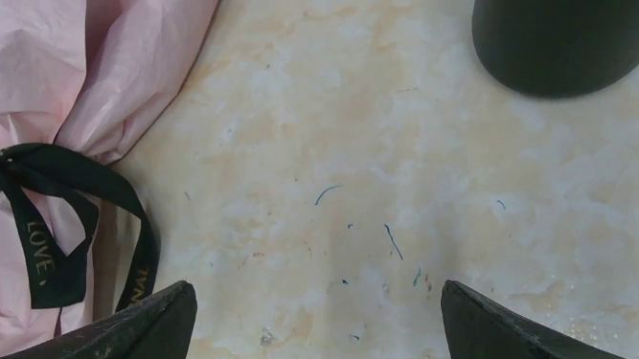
Question: Test item: indicate whether the black ribbon is located left or right of the gripper.
Answer: left

Question: Quick one: is the pink paper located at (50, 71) leftward of the tool tip? Write 1 for yes and 0 for no.
Answer: 1

Question: would 400 millimeters of forward travel leave the gripper short of the pink paper
Write 1 for yes and 0 for no.
Answer: 0

Question: Compute the distance along the gripper's forward axis from the finger tips to the black ribbon. Answer in mm.
Answer: 128

